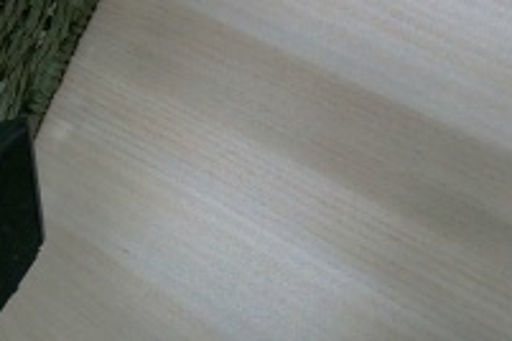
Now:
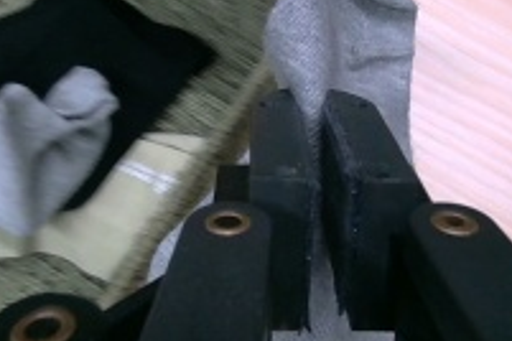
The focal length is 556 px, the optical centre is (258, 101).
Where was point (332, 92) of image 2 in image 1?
moved
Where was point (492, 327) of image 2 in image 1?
on the gripper
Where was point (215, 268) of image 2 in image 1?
on the gripper
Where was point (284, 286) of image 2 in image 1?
on the gripper
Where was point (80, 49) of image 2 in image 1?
out of view
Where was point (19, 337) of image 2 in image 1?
on the gripper
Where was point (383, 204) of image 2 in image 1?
on the gripper
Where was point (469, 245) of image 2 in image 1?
on the gripper
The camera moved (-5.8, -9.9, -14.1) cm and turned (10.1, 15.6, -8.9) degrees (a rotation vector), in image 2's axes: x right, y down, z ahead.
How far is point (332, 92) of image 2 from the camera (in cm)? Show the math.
In image 1: it moved, so can't triangulate
Depth ≈ 11.9 cm
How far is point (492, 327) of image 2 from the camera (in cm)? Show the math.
In image 1: it moves with the camera, so can't triangulate
Depth ≈ 5.5 cm
